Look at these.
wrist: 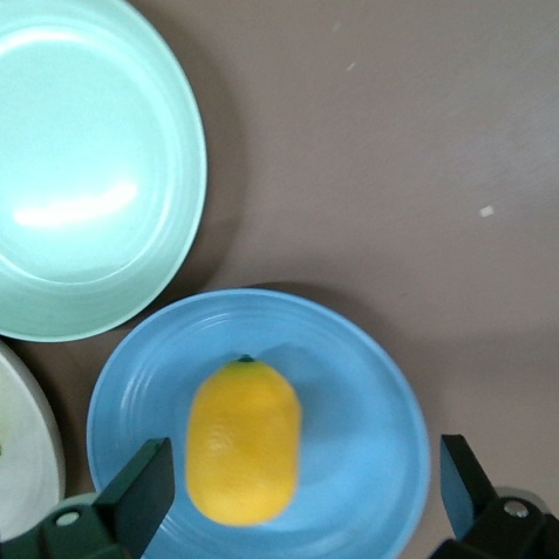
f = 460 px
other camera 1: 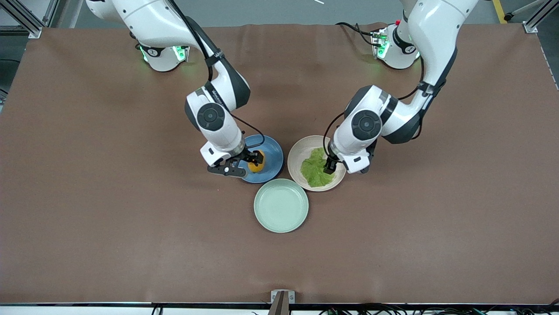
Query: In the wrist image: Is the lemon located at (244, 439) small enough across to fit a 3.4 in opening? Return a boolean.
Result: True
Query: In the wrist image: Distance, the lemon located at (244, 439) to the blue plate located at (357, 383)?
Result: 2.9 in.
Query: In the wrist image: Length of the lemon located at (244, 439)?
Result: 3.2 in.
